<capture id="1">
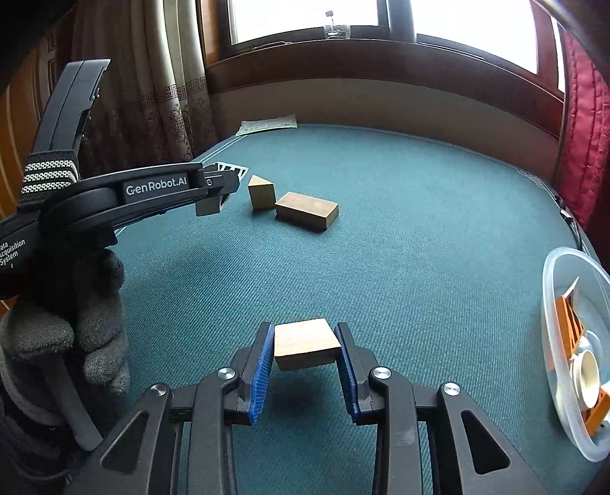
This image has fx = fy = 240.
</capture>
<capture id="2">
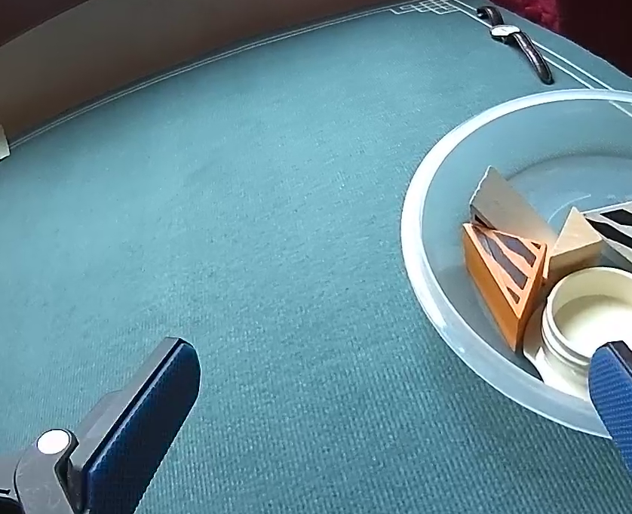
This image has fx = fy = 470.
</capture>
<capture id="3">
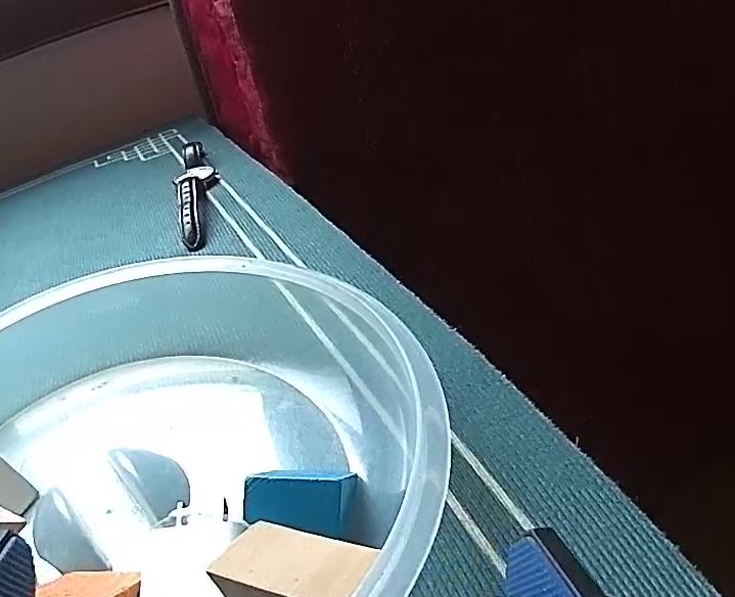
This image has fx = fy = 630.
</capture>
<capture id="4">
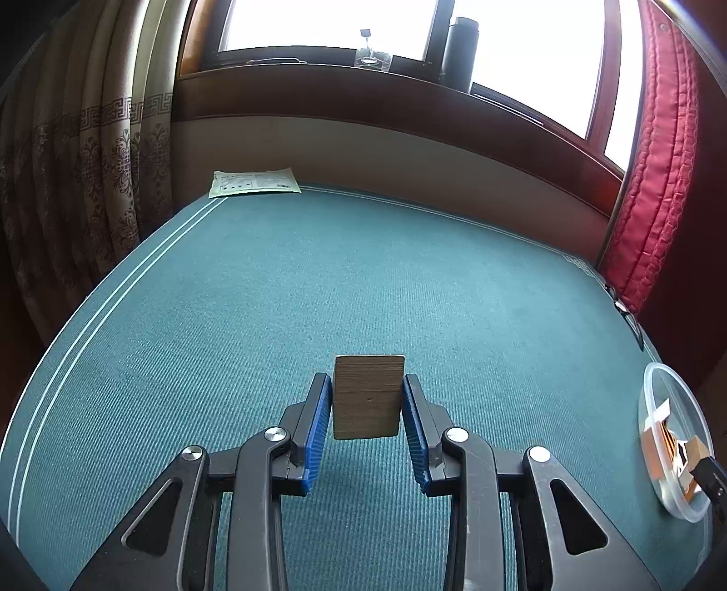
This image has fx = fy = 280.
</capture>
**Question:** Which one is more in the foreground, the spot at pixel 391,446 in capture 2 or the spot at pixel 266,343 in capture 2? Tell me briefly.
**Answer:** the spot at pixel 391,446 in capture 2

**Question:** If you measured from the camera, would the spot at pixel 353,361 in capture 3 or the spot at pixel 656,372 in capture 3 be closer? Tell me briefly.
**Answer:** That would be the spot at pixel 353,361 in capture 3.

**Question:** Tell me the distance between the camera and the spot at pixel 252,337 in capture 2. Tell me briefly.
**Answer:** Looks like 232mm.

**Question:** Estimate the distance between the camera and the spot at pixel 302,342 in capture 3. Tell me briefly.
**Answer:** Somewhere near 255mm.

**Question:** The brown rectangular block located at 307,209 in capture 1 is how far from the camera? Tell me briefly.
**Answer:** Approximately 221mm.

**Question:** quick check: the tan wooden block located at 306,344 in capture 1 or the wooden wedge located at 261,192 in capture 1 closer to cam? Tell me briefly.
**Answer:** The tan wooden block is the nearer one.

